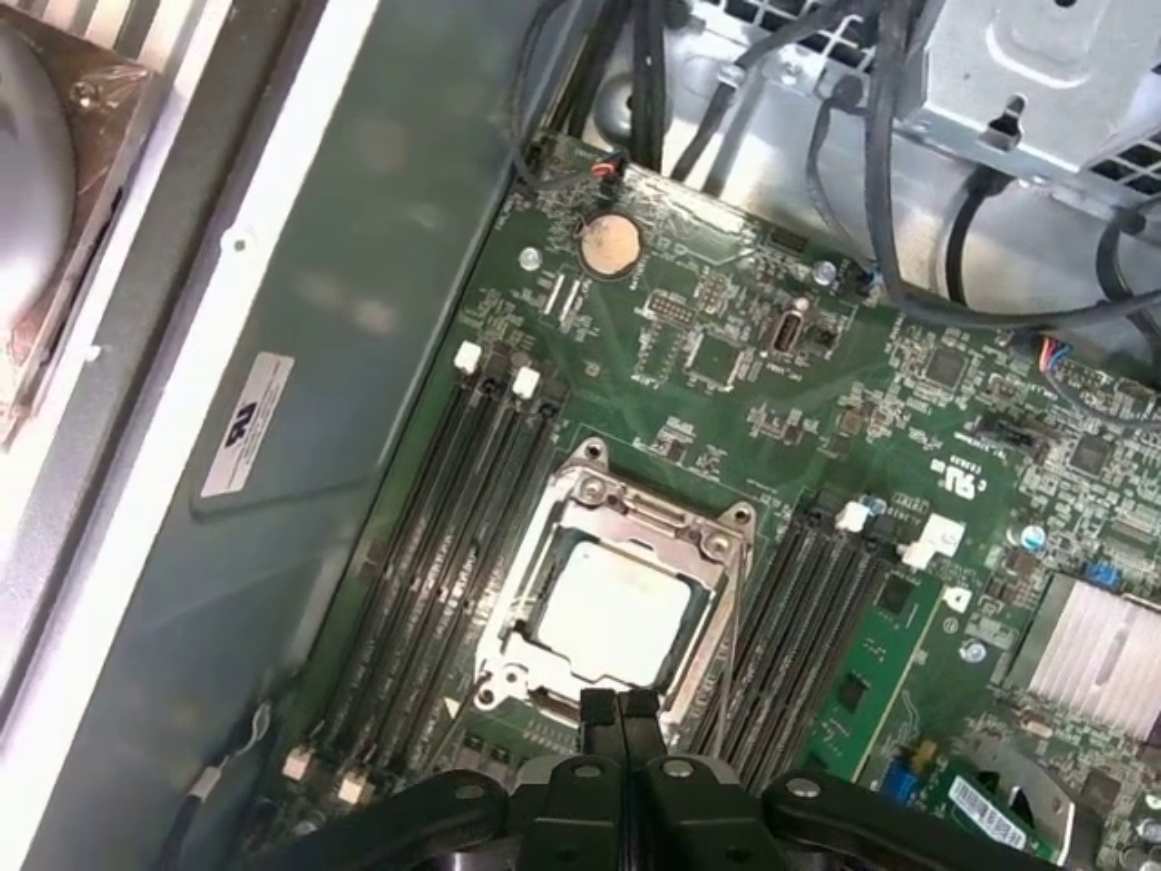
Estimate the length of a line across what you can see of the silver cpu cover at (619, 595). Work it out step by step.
Real size ~ 8.3 cm
Edge pixels: (565, 721), (662, 498)
Size in the image = sqrt((662 - 565)**2 + (721 - 498)**2) = 243 px
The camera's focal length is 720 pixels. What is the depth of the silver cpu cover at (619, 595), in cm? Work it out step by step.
Depth = focal length * real size / size in the image = 720 * 8.3 / 243 = 24.6 cm
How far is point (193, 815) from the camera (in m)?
0.205
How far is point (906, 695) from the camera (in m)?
0.249
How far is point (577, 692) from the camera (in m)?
0.244
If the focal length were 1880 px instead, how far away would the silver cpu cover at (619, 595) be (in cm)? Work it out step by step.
Depth = focal length * real size / size in the image = 1880 * 8.3 / 243 = 64.2 cm
